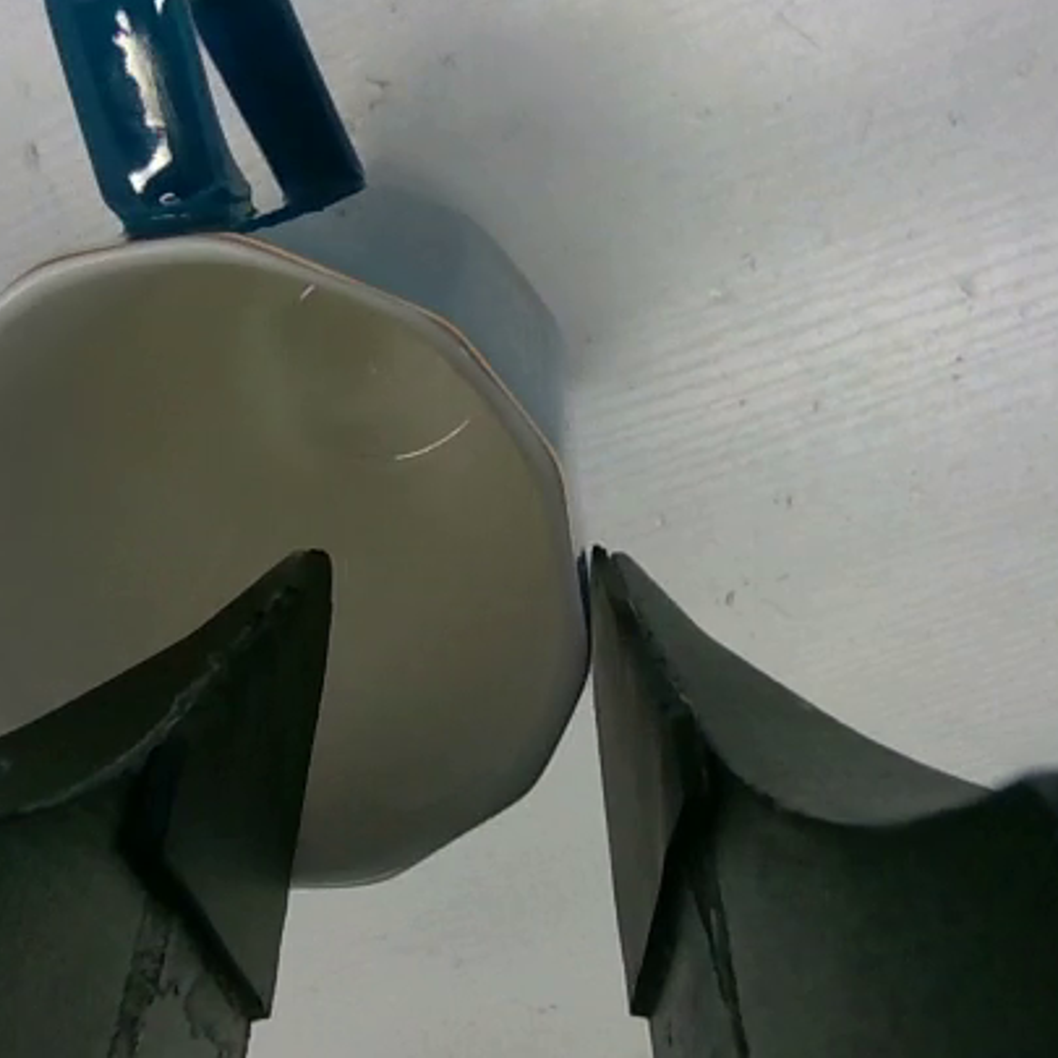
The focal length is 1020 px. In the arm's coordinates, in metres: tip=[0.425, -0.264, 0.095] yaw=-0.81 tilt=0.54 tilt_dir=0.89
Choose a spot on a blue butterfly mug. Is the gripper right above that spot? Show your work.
Blue butterfly mug: pixel (233, 390)
Going straight down, the gripper lands at: (492, 439)
Offset right in the image ≈ -0.047 m
Offset up in the image ≈ 0.019 m
Image right, in the arm's axes = (cos(yaw), sin(yaw)) = (cos(-0.81), sin(-0.81)) = (0.689, -0.724)
Image up, in the arm's axes = (-sin(yaw), cos(yaw)) = (0.724, 0.689)
Move = offset right × image right + offset up × image up = -0.047 × (0.689, -0.724) + 0.019 × (0.724, 0.689) = (-0.019, 0.047) m
New position = tip + move = (0.425, -0.264) + (-0.019, 0.047) = (0.406, -0.217) m
Length of the move = √((-0.019)² + 0.047²) = 0.051 m
Lined up (within 0.02 m)? 0.051 ≥ 0.02, so no
